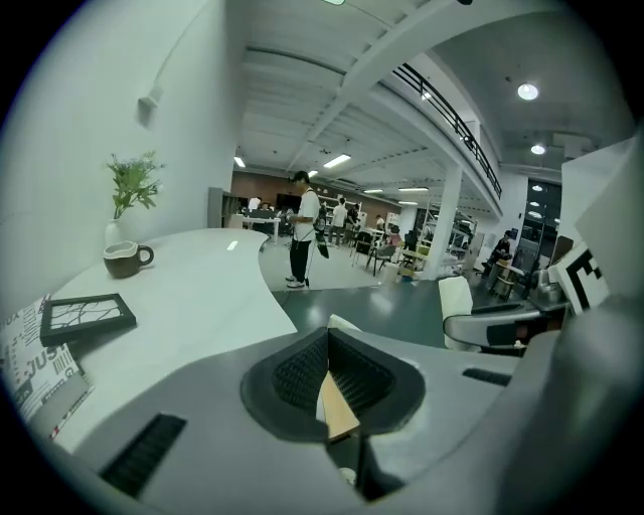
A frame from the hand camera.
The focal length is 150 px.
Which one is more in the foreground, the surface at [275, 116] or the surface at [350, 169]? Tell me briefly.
Going with the surface at [275, 116].
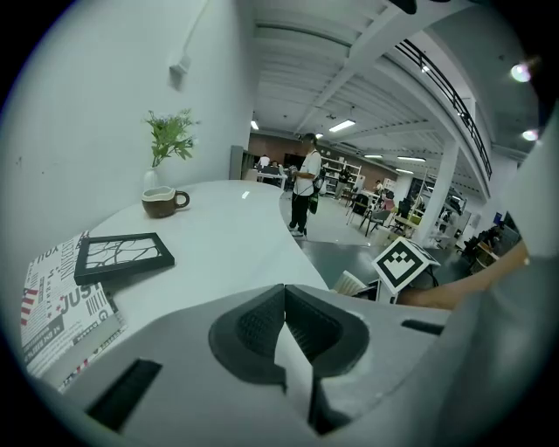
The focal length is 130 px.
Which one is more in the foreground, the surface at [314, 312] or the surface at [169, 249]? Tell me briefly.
Going with the surface at [314, 312].
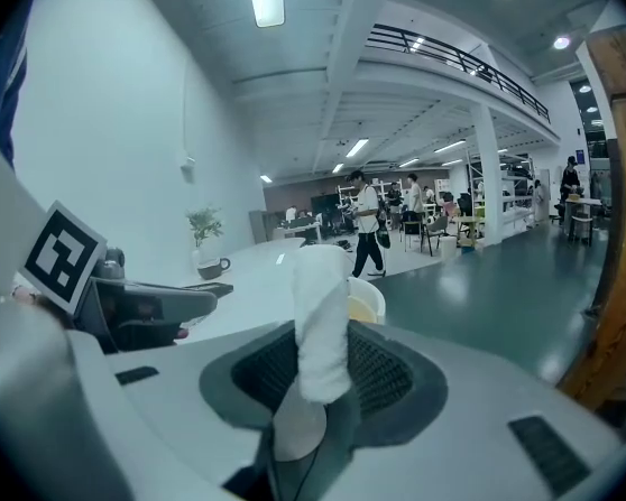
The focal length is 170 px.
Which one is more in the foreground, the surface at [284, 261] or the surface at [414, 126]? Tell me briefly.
Going with the surface at [284, 261].
